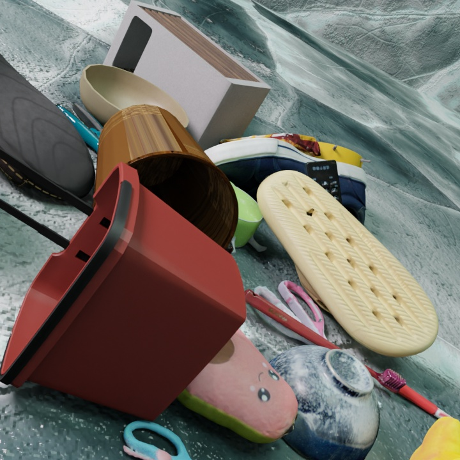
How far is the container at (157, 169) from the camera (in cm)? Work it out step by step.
Edges: (98, 141), (237, 205)
Real size across the view ≈ 15.3 cm
Apparent size = √((237 - 98)² + (205 - 141)²) = 153 px
Focal length ≈ 590 px
Distance from the camera = focal length · real size / apparent size = 590 · 15.3 / 153 = 59.0 cm
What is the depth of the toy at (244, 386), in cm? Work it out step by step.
Edges: (208, 363), (286, 433)
Real size across the view ≈ 8.3 cm
Apparent size = √((286 - 208)² + (433 - 363)²) = 105 px
Distance from the camera = focal length · real size / apparent size = 590 · 8.3 / 105 = 46.6 cm
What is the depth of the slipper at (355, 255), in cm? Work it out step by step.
Edges: (261, 182), (424, 350)
Real size across the view ≈ 27.2 cm
Apparent size = √((424 - 261)² + (350 - 182)²) = 234 px
Distance from the camera = focal length · real size / apparent size = 590 · 27.2 / 234 = 68.6 cm
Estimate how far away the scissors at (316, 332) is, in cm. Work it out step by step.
Edges: (253, 291), (377, 380)
Real size across the view ≈ 15.5 cm
Apparent size = √((377 - 253)² + (380 - 291)²) = 153 px
Distance from the camera = focal length · real size / apparent size = 590 · 15.5 / 153 = 59.8 cm
